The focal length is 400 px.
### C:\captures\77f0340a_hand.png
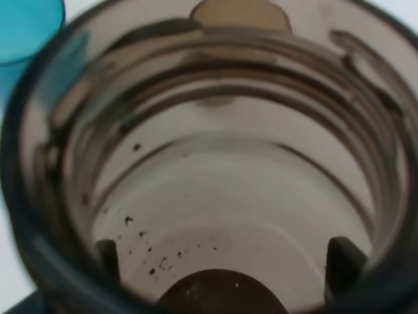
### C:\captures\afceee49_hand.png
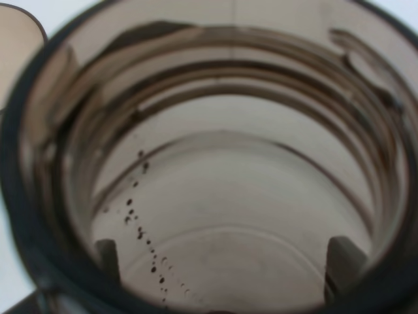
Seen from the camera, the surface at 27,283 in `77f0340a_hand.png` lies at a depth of 27.1cm.
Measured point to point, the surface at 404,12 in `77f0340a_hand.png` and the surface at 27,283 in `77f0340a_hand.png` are 43.6cm apart.
